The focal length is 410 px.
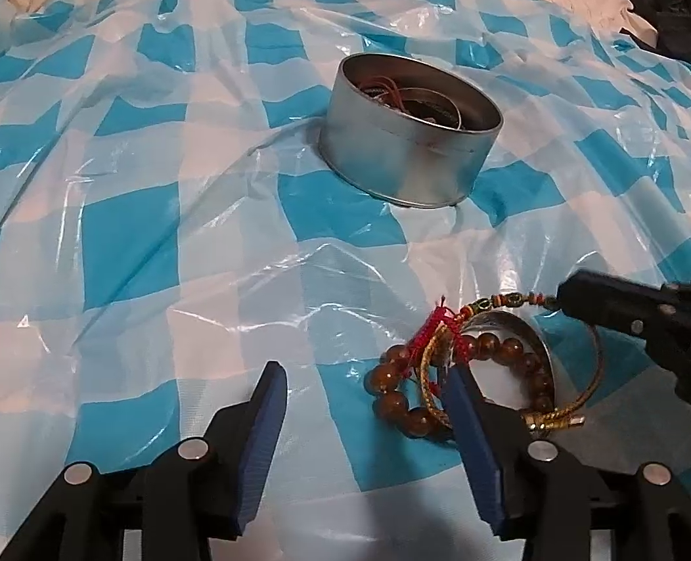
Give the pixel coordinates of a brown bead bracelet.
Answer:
[399,401]

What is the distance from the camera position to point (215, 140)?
19.7 centimetres

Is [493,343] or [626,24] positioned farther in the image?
[626,24]

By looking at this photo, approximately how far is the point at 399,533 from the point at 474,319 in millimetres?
98

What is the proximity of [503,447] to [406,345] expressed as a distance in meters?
0.089

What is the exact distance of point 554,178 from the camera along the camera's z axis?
0.225m

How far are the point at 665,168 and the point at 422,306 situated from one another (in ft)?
0.921

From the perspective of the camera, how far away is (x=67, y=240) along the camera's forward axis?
16.6cm

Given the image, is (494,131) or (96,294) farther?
(494,131)

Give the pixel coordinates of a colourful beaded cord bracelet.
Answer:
[504, 302]

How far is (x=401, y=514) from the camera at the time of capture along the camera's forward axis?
119mm

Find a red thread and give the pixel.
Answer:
(438, 325)

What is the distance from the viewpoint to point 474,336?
173 mm

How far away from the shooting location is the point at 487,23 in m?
0.426

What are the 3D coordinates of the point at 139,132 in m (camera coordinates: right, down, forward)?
(-0.118, -0.083, 0.197)

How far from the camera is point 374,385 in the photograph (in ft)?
0.504

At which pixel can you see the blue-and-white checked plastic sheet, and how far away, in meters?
[102,250], 0.169 meters

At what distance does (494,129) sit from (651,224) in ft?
0.439

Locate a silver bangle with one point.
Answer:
[536, 341]

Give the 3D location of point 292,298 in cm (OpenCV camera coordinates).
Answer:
(-2.2, 0.8, 16.8)

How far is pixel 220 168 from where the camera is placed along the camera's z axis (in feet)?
0.615

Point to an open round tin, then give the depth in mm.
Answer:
(404,157), 189 mm

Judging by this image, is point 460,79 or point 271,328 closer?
point 271,328
